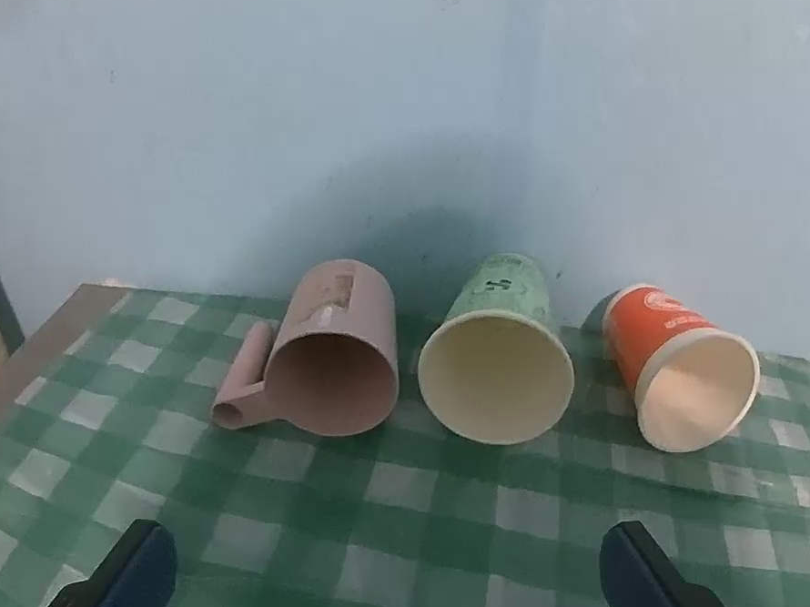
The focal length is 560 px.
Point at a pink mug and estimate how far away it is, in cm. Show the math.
Pixel: (330, 367)
Opposite edges: (302, 429), (315, 267)
Size in pixels = √((315 − 302)² + (429 − 267)²) = 163 px
Physical size ≈ 10.3 cm
Depth = focal length × physical size ÷ size in pixels = 560 × 10.3 ÷ 163 = 35.4 cm
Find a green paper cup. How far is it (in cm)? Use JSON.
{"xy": [497, 375], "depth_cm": 33.0}
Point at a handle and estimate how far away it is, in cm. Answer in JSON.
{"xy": [239, 404], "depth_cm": 31.9}
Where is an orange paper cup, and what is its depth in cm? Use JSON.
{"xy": [689, 371], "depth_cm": 35.3}
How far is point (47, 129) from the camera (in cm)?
38.0
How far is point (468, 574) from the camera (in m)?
0.256
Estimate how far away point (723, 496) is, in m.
0.296
